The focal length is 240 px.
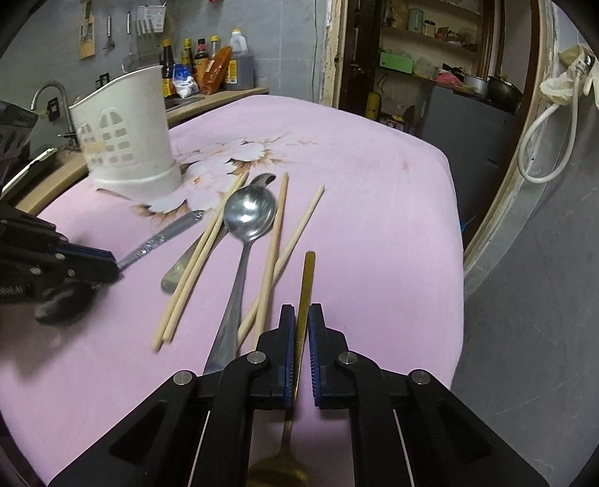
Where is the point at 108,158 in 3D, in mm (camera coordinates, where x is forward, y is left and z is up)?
(177, 200, 91)

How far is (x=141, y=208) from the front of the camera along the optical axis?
0.190 meters

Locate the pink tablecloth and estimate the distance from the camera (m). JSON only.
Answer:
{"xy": [377, 185], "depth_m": 0.229}

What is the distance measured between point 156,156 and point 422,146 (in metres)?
0.396

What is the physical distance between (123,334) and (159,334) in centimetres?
2.8

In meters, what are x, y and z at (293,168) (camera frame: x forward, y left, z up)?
(0.252, 0.006, 0.082)

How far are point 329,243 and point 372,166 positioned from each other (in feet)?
0.482

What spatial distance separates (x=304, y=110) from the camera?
417 mm

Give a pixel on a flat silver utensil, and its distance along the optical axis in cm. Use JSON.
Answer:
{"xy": [184, 262], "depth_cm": 15.3}

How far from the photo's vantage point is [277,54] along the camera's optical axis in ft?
2.117

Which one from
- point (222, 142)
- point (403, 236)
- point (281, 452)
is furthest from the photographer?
point (222, 142)

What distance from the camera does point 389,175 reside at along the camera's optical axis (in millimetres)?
248

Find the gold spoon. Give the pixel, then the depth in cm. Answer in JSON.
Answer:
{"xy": [306, 286], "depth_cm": 13.7}

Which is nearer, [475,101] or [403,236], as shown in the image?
[403,236]

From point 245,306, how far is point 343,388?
79 mm

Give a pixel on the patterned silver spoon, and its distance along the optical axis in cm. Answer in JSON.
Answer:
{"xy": [161, 235], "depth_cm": 17.0}

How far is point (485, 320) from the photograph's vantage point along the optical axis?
667 mm

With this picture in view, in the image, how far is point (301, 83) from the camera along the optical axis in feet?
2.290

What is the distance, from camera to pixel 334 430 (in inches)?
3.26

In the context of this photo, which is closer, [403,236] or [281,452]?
[281,452]

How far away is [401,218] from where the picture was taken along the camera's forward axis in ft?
0.631
